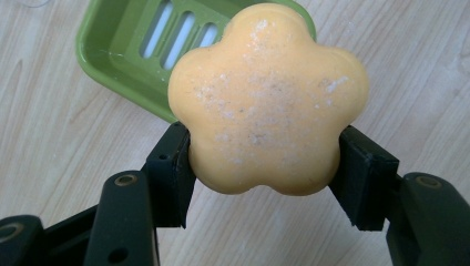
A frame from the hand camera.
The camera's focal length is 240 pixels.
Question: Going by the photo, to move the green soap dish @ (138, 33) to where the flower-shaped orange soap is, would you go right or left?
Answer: Right.

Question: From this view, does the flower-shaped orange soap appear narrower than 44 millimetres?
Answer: No.

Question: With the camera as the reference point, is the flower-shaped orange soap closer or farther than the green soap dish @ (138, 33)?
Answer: Closer.

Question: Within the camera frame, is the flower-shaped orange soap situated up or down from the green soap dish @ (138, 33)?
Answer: Down.

